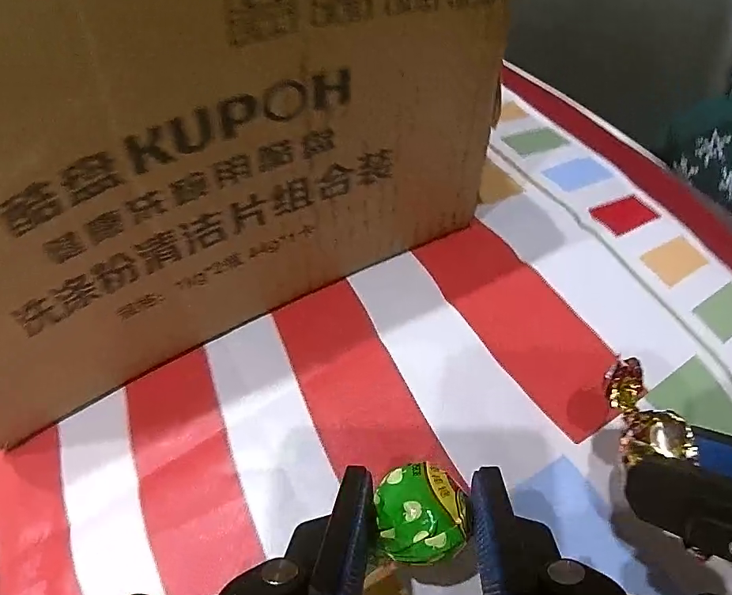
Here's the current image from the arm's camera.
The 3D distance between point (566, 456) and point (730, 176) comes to 444 mm.
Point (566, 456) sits 146 mm from the camera.
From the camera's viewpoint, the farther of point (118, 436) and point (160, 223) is point (118, 436).
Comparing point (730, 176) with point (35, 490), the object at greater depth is point (730, 176).
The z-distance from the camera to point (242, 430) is 158 mm.
